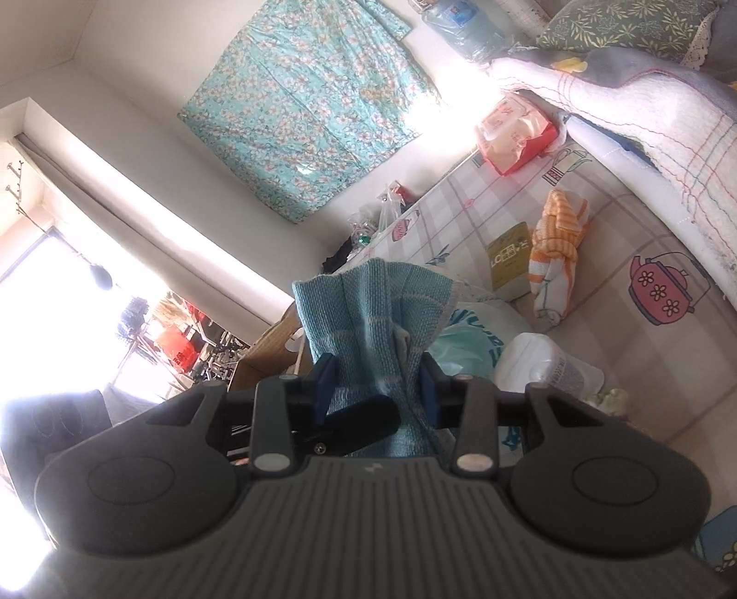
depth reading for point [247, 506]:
0.04 metres
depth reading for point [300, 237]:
2.23 metres
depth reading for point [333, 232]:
2.29 metres
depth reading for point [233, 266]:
1.78 metres
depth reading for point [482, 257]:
0.42 metres
